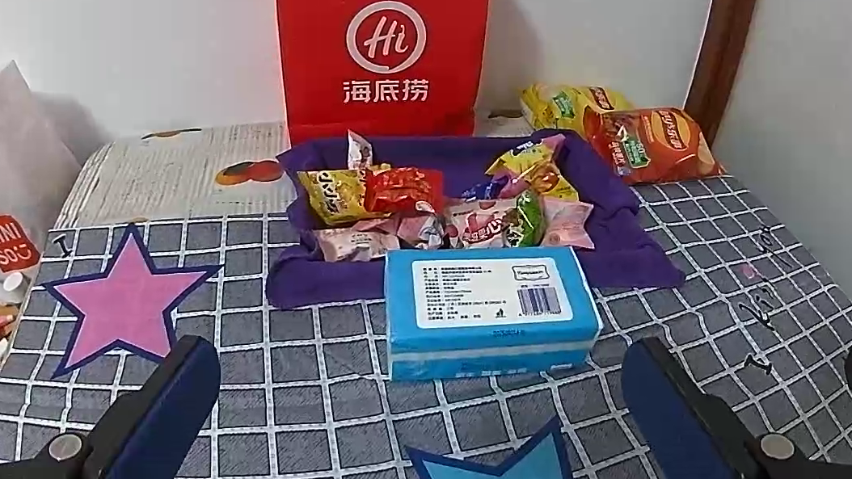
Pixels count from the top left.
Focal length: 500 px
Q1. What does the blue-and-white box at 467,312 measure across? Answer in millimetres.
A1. 98 millimetres

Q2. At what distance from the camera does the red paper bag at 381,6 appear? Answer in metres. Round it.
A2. 0.48 metres

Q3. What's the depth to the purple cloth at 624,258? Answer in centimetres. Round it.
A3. 43 centimetres

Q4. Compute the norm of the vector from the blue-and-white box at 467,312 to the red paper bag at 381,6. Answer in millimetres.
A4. 321 millimetres

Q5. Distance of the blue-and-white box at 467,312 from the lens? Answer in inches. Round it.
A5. 14 inches

